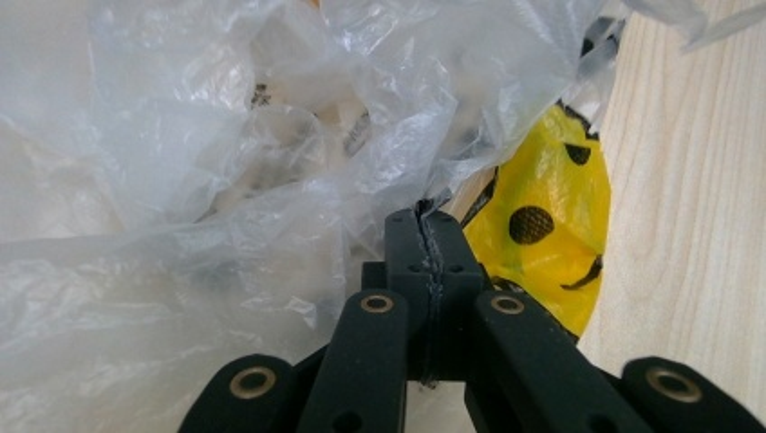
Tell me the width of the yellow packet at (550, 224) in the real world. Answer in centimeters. Probably around 3.1 centimeters.
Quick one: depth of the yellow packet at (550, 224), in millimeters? The depth is 94 millimeters.
